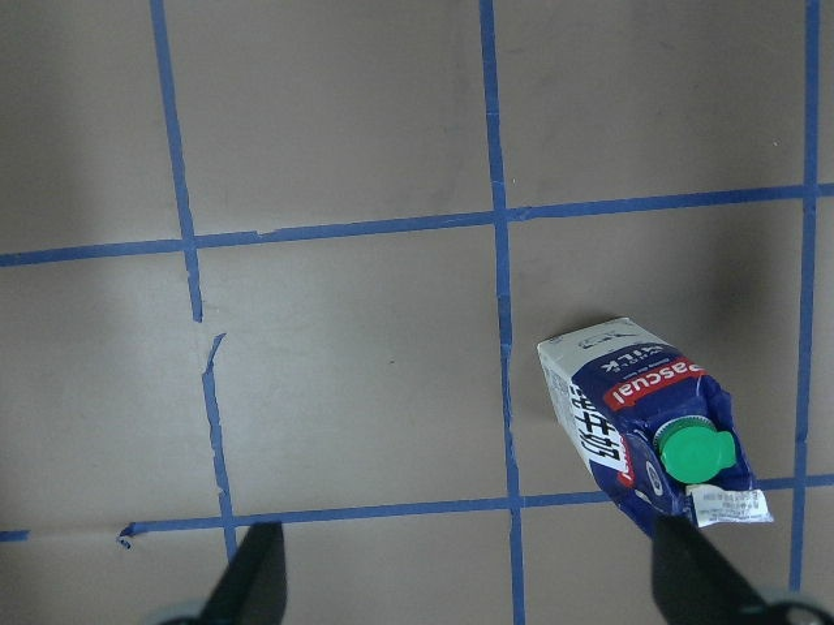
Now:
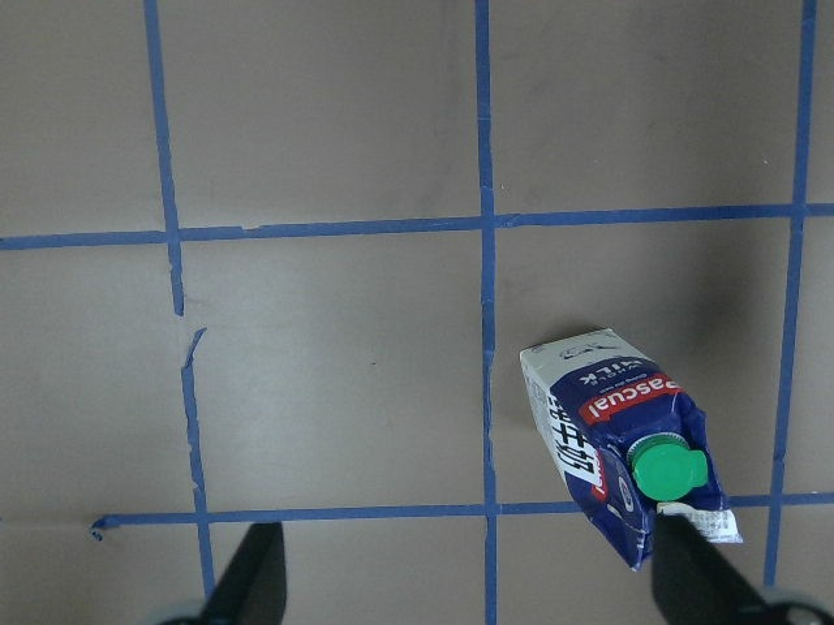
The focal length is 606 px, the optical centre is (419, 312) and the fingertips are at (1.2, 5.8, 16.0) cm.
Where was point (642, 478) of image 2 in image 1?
[670, 462]
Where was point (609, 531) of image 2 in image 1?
[638, 517]
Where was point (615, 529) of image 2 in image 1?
[644, 514]
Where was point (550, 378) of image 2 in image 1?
[571, 367]
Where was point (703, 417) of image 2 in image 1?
[728, 398]
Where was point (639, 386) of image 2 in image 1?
[662, 370]
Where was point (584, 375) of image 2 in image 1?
[605, 363]
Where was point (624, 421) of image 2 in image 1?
[650, 405]
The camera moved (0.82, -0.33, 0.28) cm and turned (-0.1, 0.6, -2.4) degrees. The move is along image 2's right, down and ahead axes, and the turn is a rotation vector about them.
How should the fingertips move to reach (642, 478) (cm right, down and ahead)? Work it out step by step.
Match in image 1: (670, 462)
Lens distortion: small
With the camera's turn undone = (670, 462) rotated by (0.1, -0.6, 2.4) degrees = (656, 470)
Disparity in x = 656 − 642 = 14 px
Pixels from centre = 656 − 419 = 237 px
Depth = (focal length × move right − pixels from centre × move ahead) / disparity = (606 × 0.82 − 237 × 0.28) / 14 = (496.92 − 66.36) / 14 = 430.56 / 14 = 30.8 cm
Right of the camera = (x − centre x) × depth / focal length = (642 − 419) × 30.8 / 606 = 11.3 cm
Down from the camera = (y − centre y) × depth / focal length = (478 − 312) × 30.8 / 606 = 8.4 cm
From the fingertips = (right, down, depth) − fingertips = (11.3, 8.4, 30.8) − (1.2, 5.8, 16.0) = (10.1, 2.6, 14.8) cm
Between the fingers? no
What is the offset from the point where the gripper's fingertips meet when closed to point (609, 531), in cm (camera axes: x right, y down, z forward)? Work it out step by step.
Match in image 1: (638, 517)
Lens distortion: small
With the camera's turn undone = (638, 517) rotated by (0.1, -0.6, 2.4) degrees = (622, 524)
Disparity in x = 622 − 609 = 13 px
Pixels from centre = 622 − 419 = 203 px
Depth = (focal length × move right − pixels from centre × move ahead) / disparity = (606 × 0.82 − 203 × 0.28) / 13 = (496.92 − 56.84) / 13 = 440.08 / 13 = 33.9 cm
Right of the camera = (x − centre x) × depth / focal length = (609 − 419) × 33.9 / 606 = 10.6 cm
Down from the camera = (y − centre y) × depth / focal length = (531 − 312) × 33.9 / 606 = 12.3 cm
From the fingertips = (right, down, depth) − fingertips = (10.6, 12.3, 33.9) − (1.2, 5.8, 16.0) = (9.4, 6.5, 17.9) cm
Between the fingers? no
